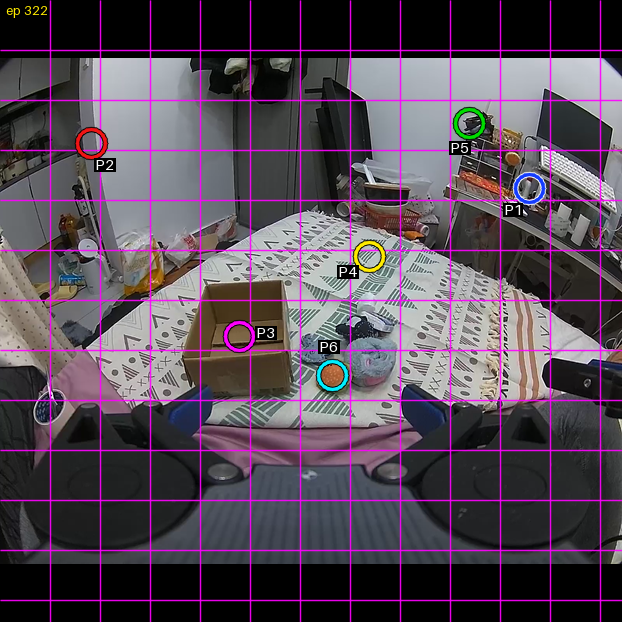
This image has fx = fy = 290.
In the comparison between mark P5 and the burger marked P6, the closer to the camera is the burger marked P6.
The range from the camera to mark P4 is 77.7 cm.
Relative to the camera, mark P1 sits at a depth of 76.9 cm.
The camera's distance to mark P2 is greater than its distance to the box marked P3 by 34.5 cm.
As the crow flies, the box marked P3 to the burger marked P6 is 20.7 cm.
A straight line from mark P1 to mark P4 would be 73.8 cm long.
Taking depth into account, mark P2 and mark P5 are 165.0 cm apart.
